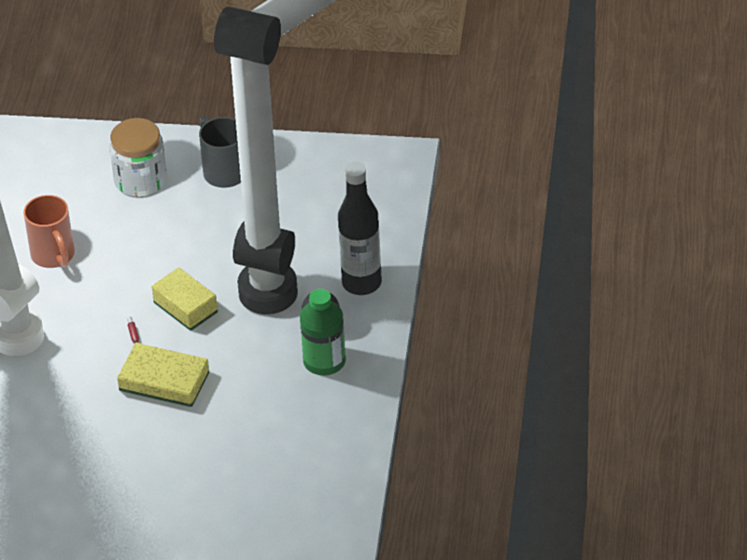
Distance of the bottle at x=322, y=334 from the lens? 4.52 meters
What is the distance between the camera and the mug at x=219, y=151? 4.81 meters
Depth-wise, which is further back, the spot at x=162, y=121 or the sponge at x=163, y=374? The spot at x=162, y=121
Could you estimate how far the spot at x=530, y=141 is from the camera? 6.17 meters
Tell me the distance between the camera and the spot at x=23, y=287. 4.57 meters
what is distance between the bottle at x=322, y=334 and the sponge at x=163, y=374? 0.24 meters
